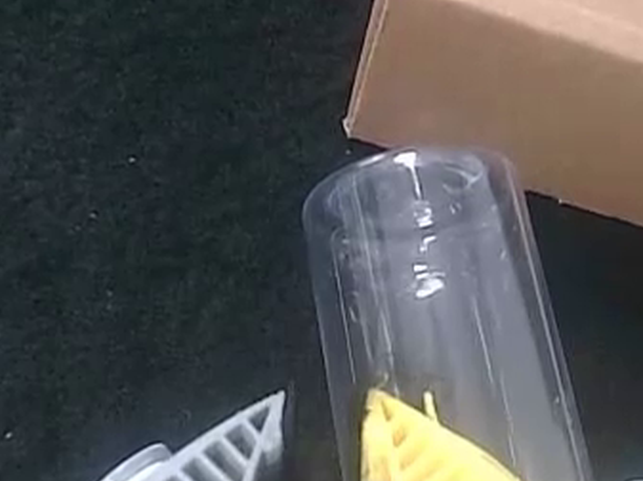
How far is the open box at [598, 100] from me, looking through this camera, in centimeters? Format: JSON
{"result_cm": 15.6}
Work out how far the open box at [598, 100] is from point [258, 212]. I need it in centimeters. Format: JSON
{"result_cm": 7.5}
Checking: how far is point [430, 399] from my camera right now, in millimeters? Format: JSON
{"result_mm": 143}
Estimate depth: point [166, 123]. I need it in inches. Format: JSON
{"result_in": 7.8}
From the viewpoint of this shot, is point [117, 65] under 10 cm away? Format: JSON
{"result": false}
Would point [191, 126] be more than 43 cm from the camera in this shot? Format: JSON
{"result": false}
